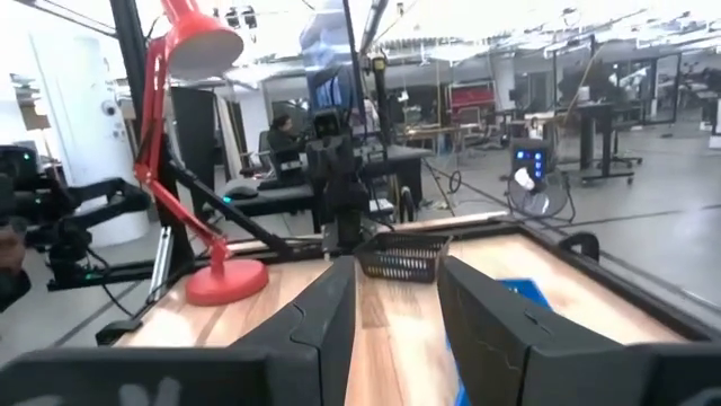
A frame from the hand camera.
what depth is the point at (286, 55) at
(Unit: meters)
3.61 m
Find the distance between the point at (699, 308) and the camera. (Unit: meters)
1.94 m
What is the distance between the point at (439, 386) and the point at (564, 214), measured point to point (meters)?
3.65 m
